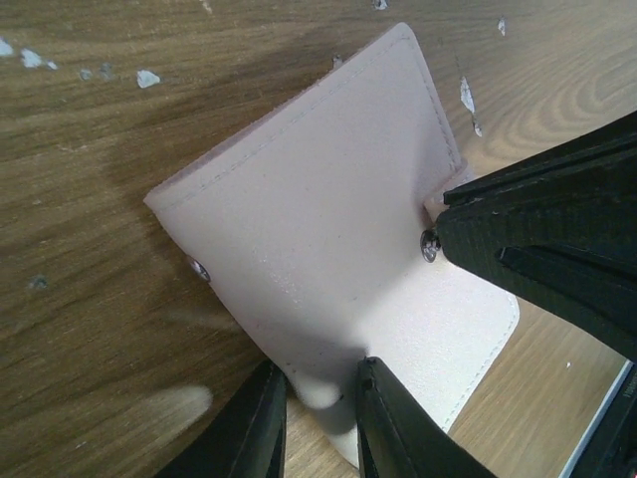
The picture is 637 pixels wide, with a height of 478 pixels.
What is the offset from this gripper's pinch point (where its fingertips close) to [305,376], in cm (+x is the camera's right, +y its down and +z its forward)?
(-0.3, -0.5, -0.9)

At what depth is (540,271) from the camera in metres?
0.085

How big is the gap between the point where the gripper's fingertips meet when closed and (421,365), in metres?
0.032

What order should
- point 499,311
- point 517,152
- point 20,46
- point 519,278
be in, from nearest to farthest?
point 20,46, point 519,278, point 499,311, point 517,152

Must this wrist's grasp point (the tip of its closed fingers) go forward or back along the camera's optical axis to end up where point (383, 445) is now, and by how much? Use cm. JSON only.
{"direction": "back", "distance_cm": 3.1}

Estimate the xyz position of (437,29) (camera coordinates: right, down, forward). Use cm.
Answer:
(3.9, -6.9, 12.5)

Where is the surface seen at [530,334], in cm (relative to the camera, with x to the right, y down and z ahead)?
(10.1, 4.3, 18.4)

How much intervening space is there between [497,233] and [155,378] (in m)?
0.078

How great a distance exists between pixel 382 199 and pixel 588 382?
9.12 inches

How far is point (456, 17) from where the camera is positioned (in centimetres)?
13.0

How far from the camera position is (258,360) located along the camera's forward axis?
0.095 metres

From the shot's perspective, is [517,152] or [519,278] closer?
[519,278]

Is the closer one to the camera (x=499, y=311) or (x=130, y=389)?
(x=130, y=389)

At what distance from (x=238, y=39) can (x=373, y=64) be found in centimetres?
3.1

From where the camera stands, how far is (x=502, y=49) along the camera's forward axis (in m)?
0.149

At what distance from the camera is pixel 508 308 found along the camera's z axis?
0.451 feet

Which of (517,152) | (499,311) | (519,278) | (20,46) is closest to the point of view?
(20,46)

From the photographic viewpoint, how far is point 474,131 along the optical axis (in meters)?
0.141

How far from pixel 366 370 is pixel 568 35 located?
191mm

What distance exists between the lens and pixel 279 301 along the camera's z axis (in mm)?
79

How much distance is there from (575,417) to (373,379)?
0.724 ft

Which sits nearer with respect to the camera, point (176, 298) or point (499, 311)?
point (176, 298)

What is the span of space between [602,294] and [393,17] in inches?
3.57

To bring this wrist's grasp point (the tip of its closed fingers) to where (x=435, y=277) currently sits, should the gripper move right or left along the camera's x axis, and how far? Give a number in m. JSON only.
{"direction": "right", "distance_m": 0.032}

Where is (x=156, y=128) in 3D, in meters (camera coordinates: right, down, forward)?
(-0.032, -0.022, 0.076)

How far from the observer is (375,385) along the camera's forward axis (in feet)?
0.251

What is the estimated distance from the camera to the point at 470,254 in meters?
0.093
